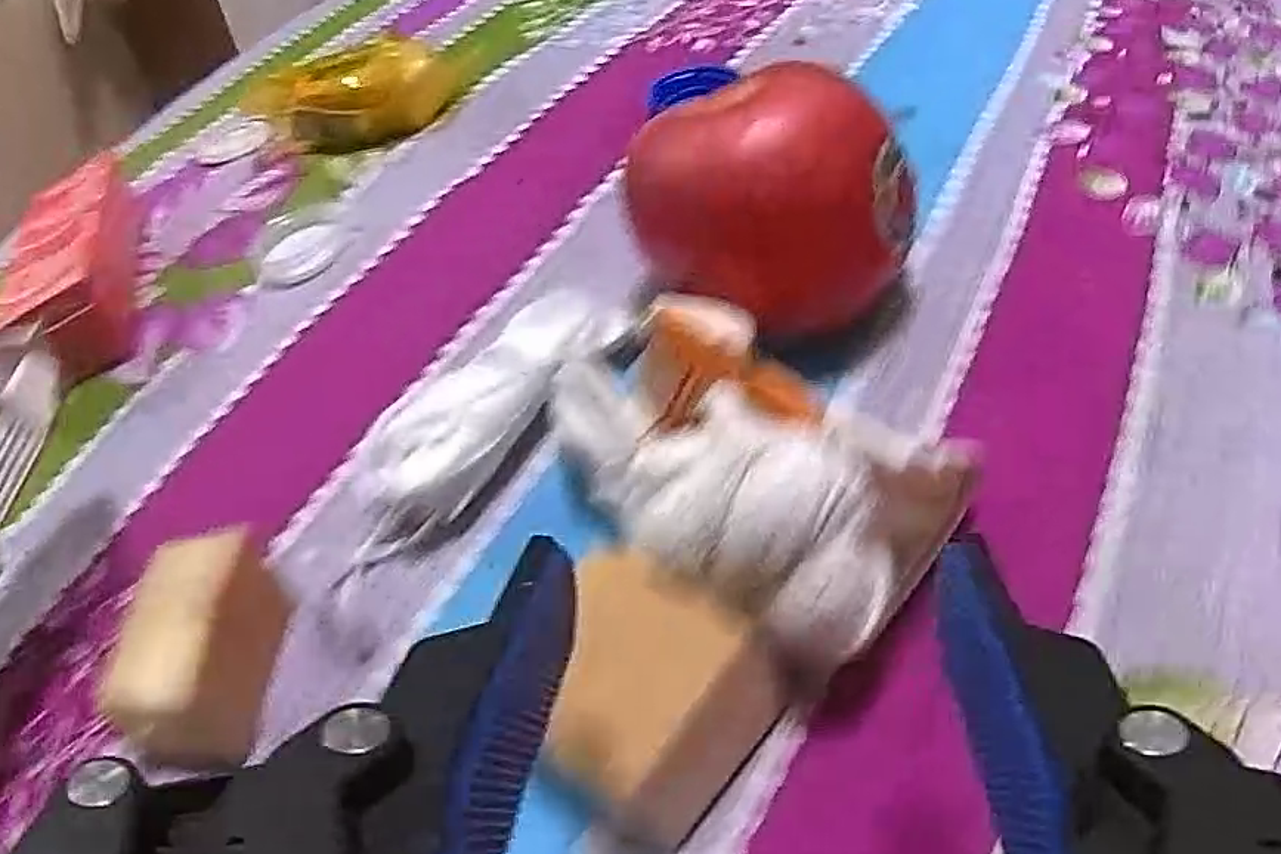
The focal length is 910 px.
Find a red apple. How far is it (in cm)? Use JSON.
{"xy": [777, 204], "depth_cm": 20.7}
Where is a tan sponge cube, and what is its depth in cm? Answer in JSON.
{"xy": [659, 706], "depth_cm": 13.9}
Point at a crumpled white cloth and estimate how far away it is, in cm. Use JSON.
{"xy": [755, 500], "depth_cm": 15.1}
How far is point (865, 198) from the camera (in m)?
0.21
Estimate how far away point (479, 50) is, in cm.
42.3
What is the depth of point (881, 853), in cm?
14.2
